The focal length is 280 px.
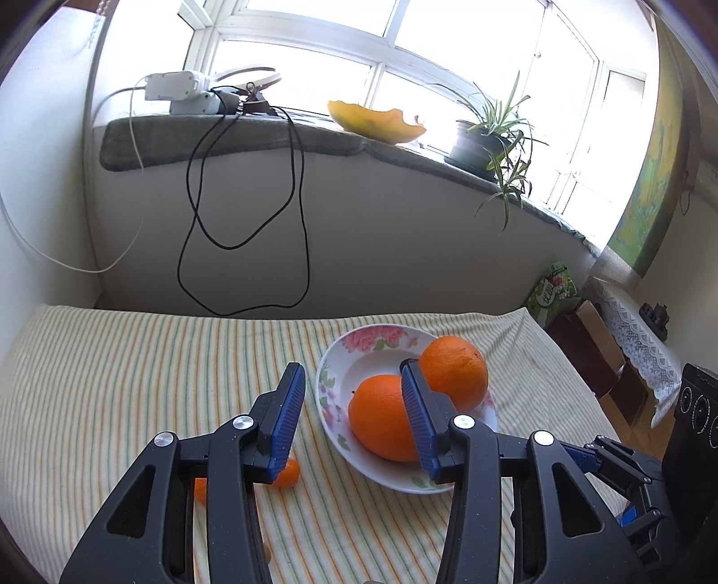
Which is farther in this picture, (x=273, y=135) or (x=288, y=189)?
(x=288, y=189)

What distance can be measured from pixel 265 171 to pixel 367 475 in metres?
0.394

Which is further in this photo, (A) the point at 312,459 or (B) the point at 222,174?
(B) the point at 222,174

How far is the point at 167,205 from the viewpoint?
1.108 feet

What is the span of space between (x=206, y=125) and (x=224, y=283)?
277 mm

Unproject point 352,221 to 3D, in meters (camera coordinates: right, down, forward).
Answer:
(-0.002, -0.134, 0.468)

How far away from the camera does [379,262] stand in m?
0.545

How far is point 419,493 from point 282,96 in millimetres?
1252

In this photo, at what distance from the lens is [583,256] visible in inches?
31.20

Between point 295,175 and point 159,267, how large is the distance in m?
0.284

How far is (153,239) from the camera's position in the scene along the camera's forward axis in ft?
1.185

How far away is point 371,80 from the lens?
904 mm

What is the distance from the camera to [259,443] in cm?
7.4

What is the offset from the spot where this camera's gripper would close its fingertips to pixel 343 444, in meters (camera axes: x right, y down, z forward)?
(-0.007, 0.069, 0.047)

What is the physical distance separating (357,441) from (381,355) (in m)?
0.103

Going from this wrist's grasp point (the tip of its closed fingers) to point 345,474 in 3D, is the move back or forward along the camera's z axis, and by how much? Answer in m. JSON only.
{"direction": "forward", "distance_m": 0.055}

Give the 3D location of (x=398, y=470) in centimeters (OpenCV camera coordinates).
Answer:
(3.4, 12.9, 17.8)

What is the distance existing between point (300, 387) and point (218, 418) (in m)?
0.130

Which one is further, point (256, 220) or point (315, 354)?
point (256, 220)

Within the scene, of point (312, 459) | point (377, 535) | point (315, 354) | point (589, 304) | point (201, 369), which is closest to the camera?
point (377, 535)

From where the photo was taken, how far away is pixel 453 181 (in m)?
0.470

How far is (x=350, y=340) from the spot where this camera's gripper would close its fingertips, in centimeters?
13.3

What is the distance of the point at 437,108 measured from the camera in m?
1.043

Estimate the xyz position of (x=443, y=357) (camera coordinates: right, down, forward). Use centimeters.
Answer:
(7.5, 4.9, 21.7)

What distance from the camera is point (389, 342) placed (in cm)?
28.6

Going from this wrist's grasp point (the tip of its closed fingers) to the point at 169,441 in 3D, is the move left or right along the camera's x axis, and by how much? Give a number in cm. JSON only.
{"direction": "left", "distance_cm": 5.8}

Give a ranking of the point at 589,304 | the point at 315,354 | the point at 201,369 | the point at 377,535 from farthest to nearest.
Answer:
1. the point at 589,304
2. the point at 315,354
3. the point at 201,369
4. the point at 377,535
